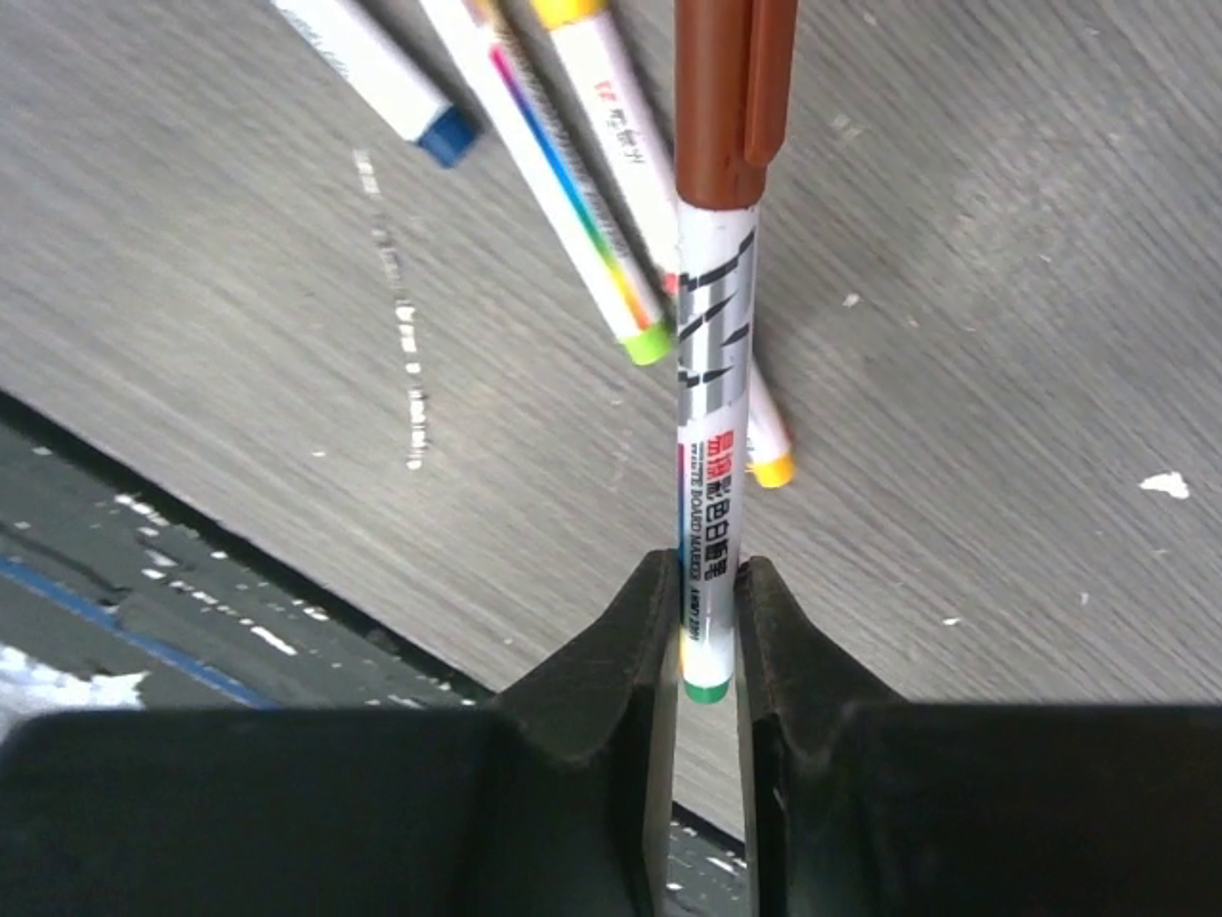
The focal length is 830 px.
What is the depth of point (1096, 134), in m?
0.142
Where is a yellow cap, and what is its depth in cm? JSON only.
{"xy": [774, 472], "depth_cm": 18.3}
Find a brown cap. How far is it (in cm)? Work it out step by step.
Pixel: (751, 81)
Endpoints: (676, 105), (787, 105)
Span in the image = 787 - 676 = 111 px
Actual span: about 1.2 cm
Depth = focal length * actual span / span in the image = 830 * 1.2 / 111 = 9.0 cm
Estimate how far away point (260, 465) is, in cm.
21.8
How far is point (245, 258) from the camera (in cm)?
18.1
